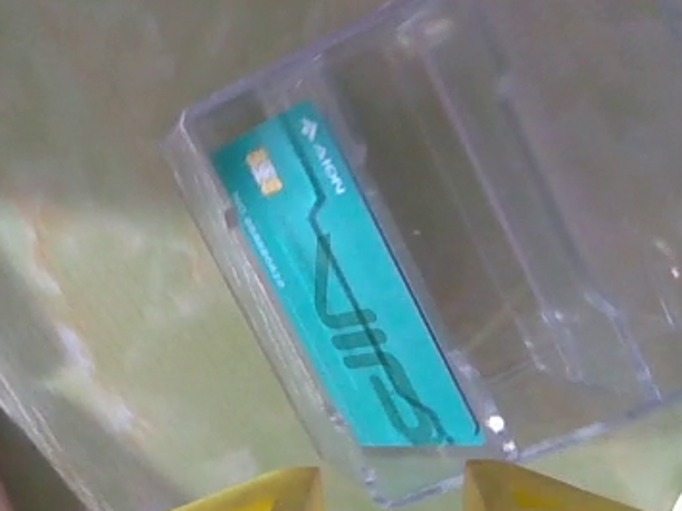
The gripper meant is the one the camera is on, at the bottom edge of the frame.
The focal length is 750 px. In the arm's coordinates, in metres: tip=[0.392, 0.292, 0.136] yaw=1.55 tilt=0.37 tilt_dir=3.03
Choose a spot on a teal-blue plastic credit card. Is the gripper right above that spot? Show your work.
Teal-blue plastic credit card: pixel (308, 223)
Where the gripper would land: (378, 337)
Gap right in the image ≈ -0.016 m
Gap up in the image ≈ 0.027 m
Image right, in the arm's axes = (cos(yaw), sin(yaw)) = (cos(1.55), sin(1.55)) = (0.021, 1.000)
Image up, in the arm's axes = (-sin(yaw), cos(yaw)) = (-1.000, 0.021)
Move = gap right × image right + gap up × image up = -0.016 × (0.021, 1.000) + 0.027 × (-1.000, 0.021) = (-0.027, -0.015) m
Target = tip + move = (0.392, 0.292) + (-0.027, -0.015) = (0.365, 0.277) m
Distance to move = √((-0.027)² + (-0.015)²) = 0.031 m
Lined up (within 0.02 m)? 0.031 ≥ 0.02, so no
